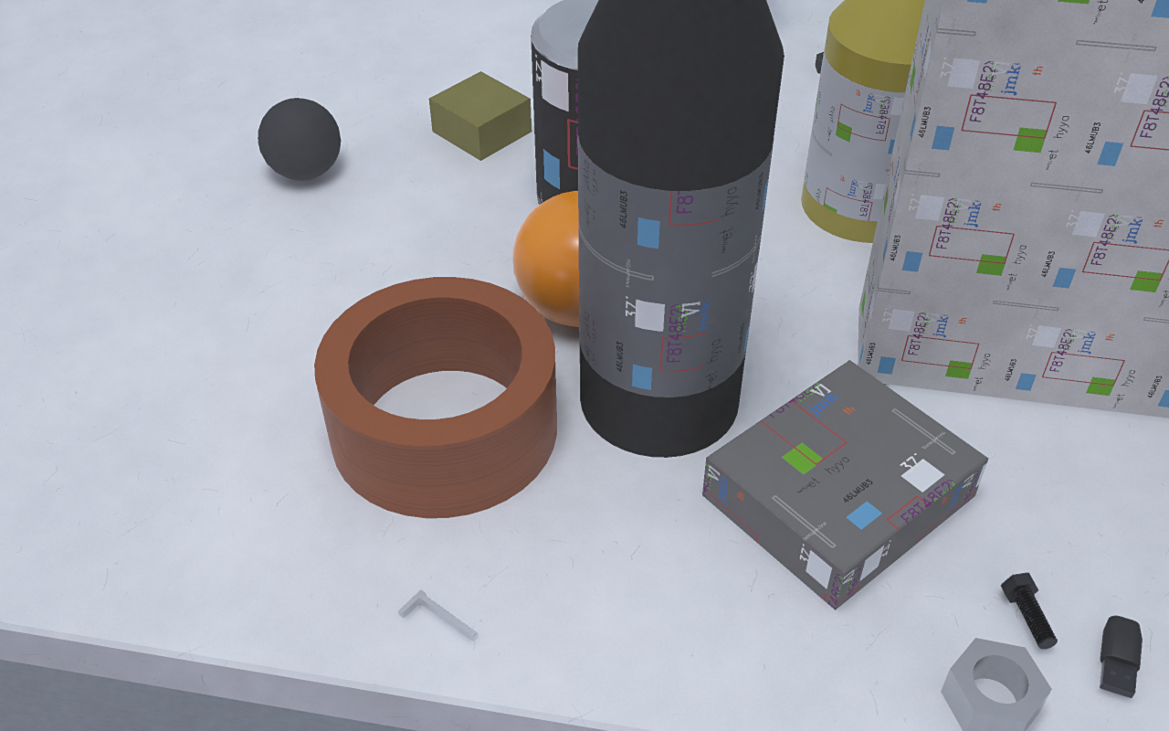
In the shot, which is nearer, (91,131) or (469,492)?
(469,492)

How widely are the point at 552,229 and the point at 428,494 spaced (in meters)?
0.142

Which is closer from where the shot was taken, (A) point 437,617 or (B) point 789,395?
(A) point 437,617

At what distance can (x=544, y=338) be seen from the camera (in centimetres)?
53.3

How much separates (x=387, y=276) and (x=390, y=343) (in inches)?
3.39

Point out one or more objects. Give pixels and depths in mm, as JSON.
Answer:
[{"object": "USB stick", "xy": [1121, 655], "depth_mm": 464}, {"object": "hex key", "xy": [438, 612], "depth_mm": 485}]

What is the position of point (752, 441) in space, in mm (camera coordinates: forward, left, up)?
(518, -72, -33)

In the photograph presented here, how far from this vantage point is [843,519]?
0.488 meters

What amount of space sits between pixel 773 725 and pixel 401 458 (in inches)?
7.14

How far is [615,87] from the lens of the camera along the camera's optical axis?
1.383 feet

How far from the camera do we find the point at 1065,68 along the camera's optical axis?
45.0 cm

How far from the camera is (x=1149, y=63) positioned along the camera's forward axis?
0.442 m

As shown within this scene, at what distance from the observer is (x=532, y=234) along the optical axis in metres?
0.575

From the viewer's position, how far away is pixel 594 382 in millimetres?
536

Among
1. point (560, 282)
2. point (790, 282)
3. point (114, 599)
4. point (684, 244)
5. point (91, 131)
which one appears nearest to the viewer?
point (684, 244)

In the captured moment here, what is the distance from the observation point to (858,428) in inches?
20.59

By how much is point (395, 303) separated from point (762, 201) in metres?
0.179

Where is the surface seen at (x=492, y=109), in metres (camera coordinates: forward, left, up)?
(0.705, 0.054, 0.150)
